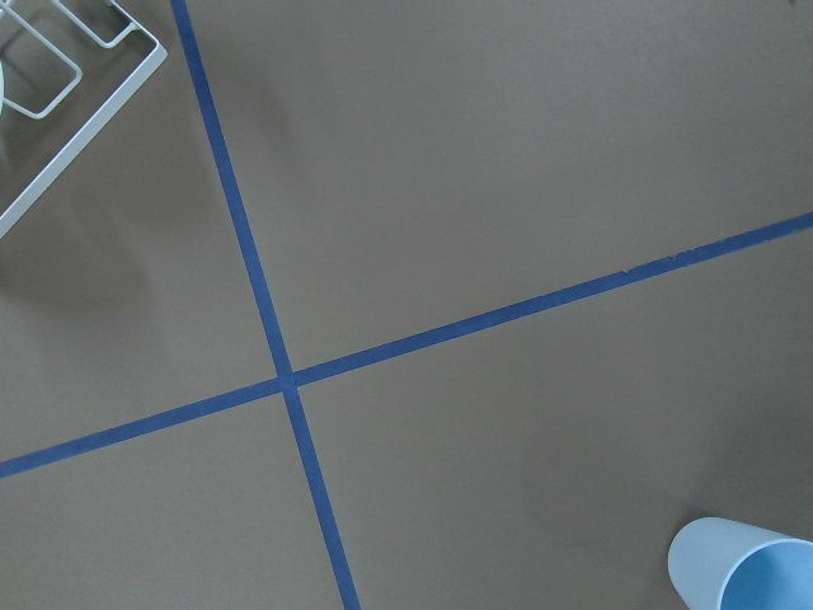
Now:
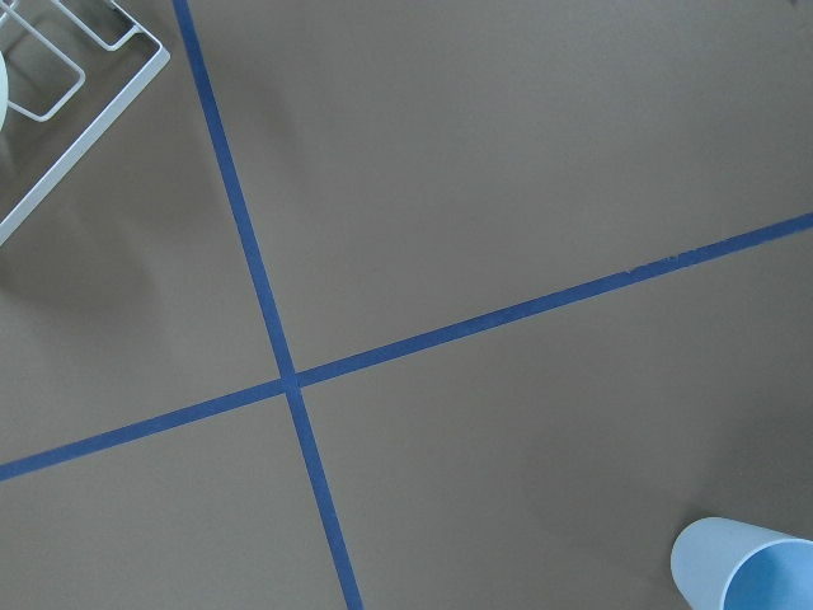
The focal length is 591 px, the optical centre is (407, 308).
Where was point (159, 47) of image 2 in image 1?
[156, 44]
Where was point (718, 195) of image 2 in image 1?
[716, 194]
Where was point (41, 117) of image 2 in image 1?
[37, 114]
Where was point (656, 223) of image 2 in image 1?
[654, 222]
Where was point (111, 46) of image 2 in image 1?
[107, 43]
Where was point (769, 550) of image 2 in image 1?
[767, 551]
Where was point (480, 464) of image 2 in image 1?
[478, 464]
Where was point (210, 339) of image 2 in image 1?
[206, 338]
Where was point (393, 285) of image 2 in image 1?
[390, 284]
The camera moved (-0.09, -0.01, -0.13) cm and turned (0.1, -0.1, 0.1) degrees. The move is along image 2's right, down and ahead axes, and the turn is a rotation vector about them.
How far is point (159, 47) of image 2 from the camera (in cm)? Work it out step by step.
Same point in image 1: (156, 44)
Lens distortion: small
Without the rotation = (156, 44) rotated by (-0.1, 0.1, -0.1) degrees = (157, 46)
Parallax in x = 157 − 159 = -2 px, too small to triangulate
Depth ≈ 40.0 cm
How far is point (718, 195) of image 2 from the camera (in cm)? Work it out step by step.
Same point in image 1: (716, 194)
Lens distortion: small
Without the rotation = (716, 194) rotated by (-0.1, 0.1, -0.1) degrees = (717, 194)
Parallax in x = 717 − 718 = -1 px, too small to triangulate
Depth ≈ 39.5 cm
